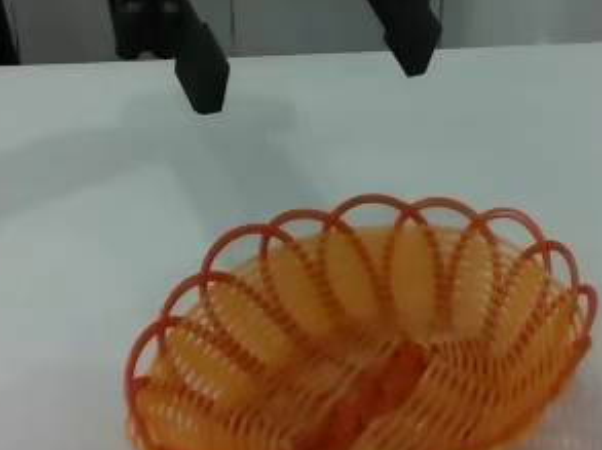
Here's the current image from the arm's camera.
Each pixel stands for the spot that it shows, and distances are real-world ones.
**Question:** Work out how far the spot at <239, 401> is from the spot at <74, 261>. A rough figure will do.
**Answer:** 14 cm

**Question:** How far away from the viewer does the basket at <358, 364> sit? A rough figure will do.
**Answer:** 49 cm

**Question:** Is it the case that the spot at <229, 251> lies farther from the camera than the spot at <85, 7>?
**Answer:** no

